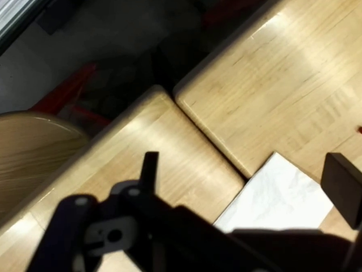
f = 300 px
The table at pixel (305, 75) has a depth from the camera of 11 in.
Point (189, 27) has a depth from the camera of 47 in.
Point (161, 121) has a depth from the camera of 11 in.
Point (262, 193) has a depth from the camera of 12 in.
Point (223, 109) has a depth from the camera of 11 in.
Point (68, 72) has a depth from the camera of 47 in.
